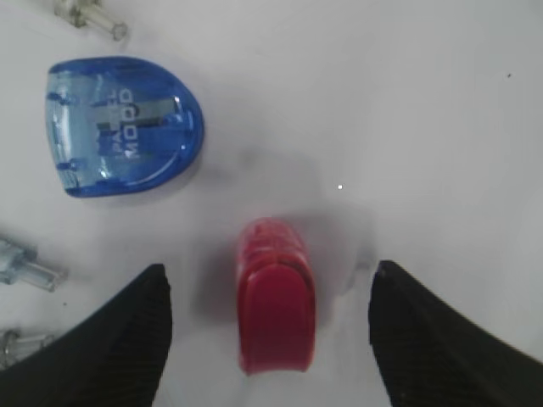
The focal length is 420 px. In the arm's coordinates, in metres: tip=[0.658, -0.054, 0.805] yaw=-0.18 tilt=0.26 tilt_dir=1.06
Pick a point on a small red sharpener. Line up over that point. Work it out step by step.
Small red sharpener: pixel (273, 306)
Spot straight below the gripper: (269, 275)
Offset right in the image ≈ -0.001 m
Offset up in the image ≈ 0.002 m
Image right, in the arm's axes = (cos(yaw), sin(yaw)) = (cos(-0.18), sin(-0.18)) = (0.984, -0.179)
Image up, in the arm's axes = (-sin(yaw), cos(yaw)) = (0.179, 0.984)
Move = offset right * image right + offset up * image up = -0.001 * (0.984, -0.179) + 0.002 * (0.179, 0.984) = (-0.001, 0.002) m
Goal = tip + move = (0.658, -0.054) + (-0.001, 0.002) = (0.657, -0.052) m
Length of the move = sqrt((-0.001)^2 + 0.002^2) = 0.002 m
Lined up before the move (within 0.02 m)? 0.002 < 0.02, so yes
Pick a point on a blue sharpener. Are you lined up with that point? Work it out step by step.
Blue sharpener: pixel (123, 127)
Spot straight below the gripper: (269, 275)
Offset right in the image ≈ -0.038 m
Offset up in the image ≈ 0.043 m
Image right, in the arm's axes = (cos(yaw), sin(yaw)) = (cos(-0.18), sin(-0.18)) = (0.984, -0.179)
Image up, in the arm's axes = (-sin(yaw), cos(yaw)) = (0.179, 0.984)
Move = offset right * image right + offset up * image up = -0.038 * (0.984, -0.179) + 0.043 * (0.179, 0.984) = (-0.030, 0.049) m
Goal = tip + move = (0.658, -0.054) + (-0.030, 0.049) = (0.628, -0.005) m
Length of the move = sqrt((-0.030)^2 + 0.049^2) = 0.057 m
Lined up (within 0.02 m)? 0.057 >= 0.02, so no
